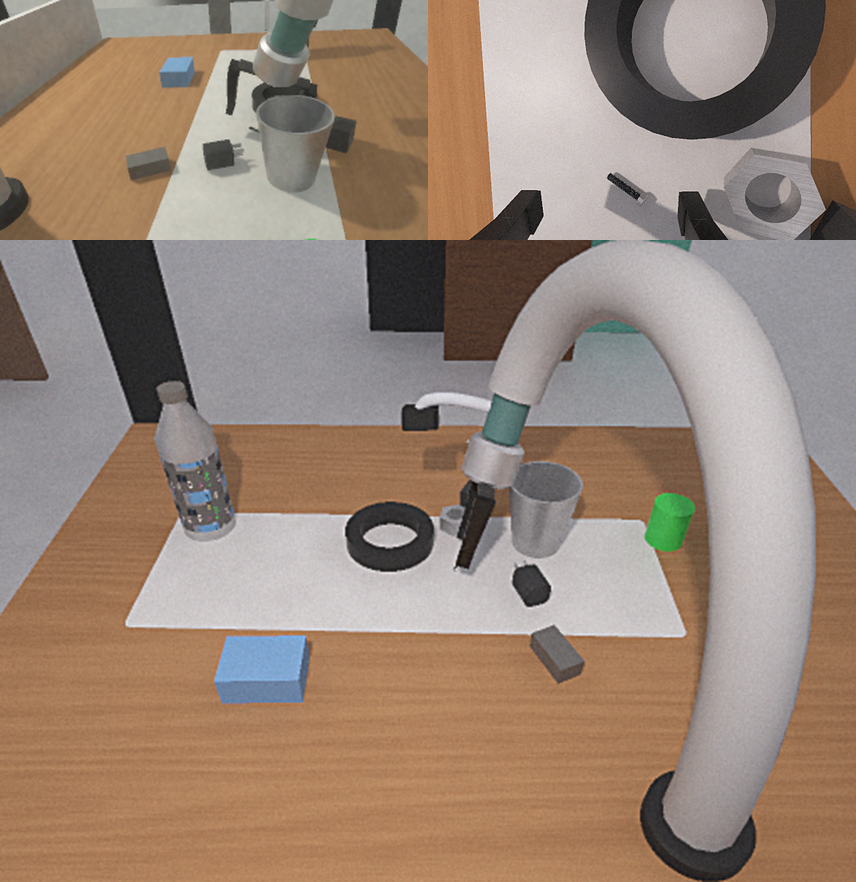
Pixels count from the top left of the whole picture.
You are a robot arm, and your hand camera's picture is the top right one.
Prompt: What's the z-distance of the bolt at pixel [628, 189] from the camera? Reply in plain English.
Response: About 6.5 in.

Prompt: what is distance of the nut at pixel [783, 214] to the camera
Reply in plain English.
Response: Somewhere near 5.2 in.

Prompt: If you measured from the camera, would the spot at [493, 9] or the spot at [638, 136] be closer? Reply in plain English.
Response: Closer: the spot at [638, 136]

